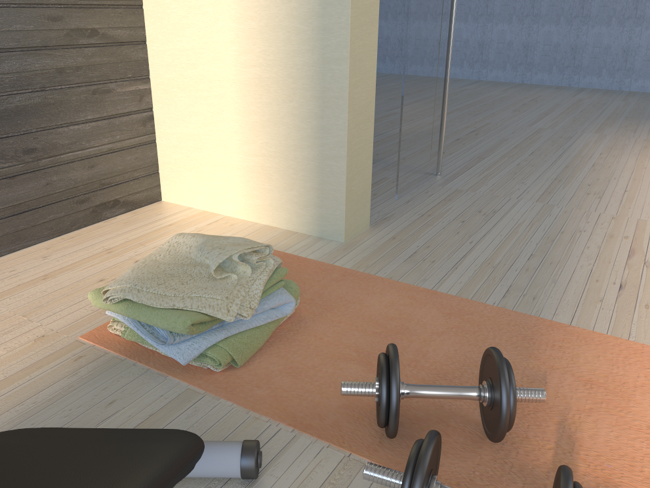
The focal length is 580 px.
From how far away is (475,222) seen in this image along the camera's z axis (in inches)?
88.7

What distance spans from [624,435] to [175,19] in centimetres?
191

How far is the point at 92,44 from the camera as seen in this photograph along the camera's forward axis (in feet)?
6.64

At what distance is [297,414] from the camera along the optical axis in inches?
46.5

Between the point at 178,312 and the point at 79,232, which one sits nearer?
the point at 178,312

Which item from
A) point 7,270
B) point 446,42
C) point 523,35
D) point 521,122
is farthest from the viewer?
point 523,35

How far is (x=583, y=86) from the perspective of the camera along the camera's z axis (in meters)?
6.23

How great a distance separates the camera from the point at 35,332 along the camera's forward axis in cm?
147

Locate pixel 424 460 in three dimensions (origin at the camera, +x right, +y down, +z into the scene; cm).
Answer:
(14, 31, 84)

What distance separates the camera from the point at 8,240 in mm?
1904

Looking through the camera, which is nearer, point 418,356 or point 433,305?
point 418,356

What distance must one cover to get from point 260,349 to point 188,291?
224 mm

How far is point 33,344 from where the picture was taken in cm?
141

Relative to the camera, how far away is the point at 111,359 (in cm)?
136

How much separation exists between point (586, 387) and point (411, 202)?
4.30 ft

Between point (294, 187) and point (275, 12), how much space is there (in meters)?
0.58

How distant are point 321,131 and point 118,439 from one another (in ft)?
4.29

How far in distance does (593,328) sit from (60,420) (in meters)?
1.29

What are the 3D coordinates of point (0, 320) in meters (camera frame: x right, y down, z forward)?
(-0.84, 0.20, 1.52)

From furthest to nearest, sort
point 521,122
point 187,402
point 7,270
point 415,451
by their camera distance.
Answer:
point 521,122 > point 7,270 > point 187,402 > point 415,451

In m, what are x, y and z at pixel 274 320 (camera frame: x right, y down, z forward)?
(-0.12, 0.19, 1.44)

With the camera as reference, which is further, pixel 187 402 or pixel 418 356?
pixel 418 356

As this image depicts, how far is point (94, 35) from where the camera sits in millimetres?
2021
